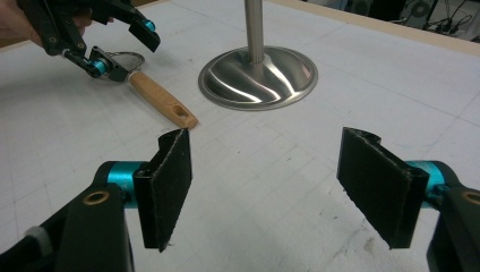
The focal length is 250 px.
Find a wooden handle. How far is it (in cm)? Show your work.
Position in the image: (155, 94)
Opposite edges: (156, 108), (169, 93)
Size in pixels = sqrt((169 - 156)**2 + (108 - 93)**2) = 20 px
Physical size ~ 2.1 cm
Depth = focal length * physical size / size in pixels = 250 * 2.1 / 20 = 26.2 cm
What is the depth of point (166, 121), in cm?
26.1
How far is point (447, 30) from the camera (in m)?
1.602
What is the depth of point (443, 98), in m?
0.247
